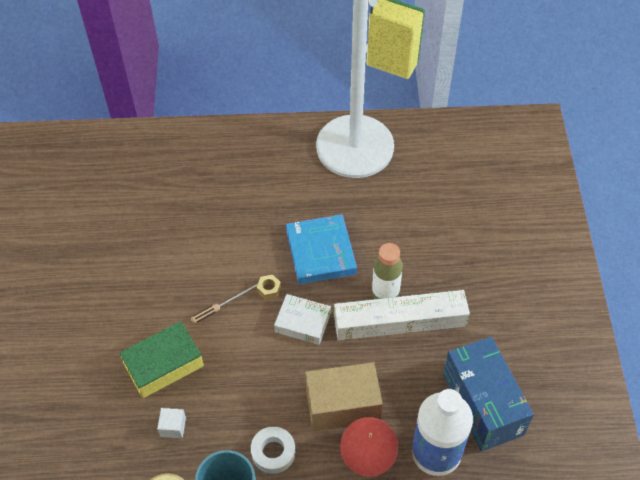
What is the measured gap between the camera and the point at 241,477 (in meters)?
1.30

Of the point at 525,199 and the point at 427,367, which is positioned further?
the point at 525,199

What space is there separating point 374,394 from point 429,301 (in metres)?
0.18

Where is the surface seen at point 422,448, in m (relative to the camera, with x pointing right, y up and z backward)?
(0.136, -0.277, -1.265)

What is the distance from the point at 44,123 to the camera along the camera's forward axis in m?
1.67

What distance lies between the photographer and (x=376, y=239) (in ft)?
5.03

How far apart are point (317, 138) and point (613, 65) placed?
1.63m

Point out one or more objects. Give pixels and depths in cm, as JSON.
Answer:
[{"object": "box", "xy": [401, 315], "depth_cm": 141.0}]

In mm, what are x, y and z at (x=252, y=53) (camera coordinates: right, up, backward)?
(-211, 583, -2978)

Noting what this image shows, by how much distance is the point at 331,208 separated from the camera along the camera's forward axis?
1.57 meters

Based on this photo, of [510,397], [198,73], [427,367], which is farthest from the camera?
[198,73]

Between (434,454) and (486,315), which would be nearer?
(434,454)

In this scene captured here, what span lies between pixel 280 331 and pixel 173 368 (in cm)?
17.1

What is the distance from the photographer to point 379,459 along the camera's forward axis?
4.152 ft

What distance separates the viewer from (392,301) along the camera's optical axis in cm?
142.4

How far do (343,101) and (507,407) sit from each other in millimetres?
1712

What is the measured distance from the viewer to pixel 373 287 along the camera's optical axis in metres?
1.45

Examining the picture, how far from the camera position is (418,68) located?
2856 millimetres
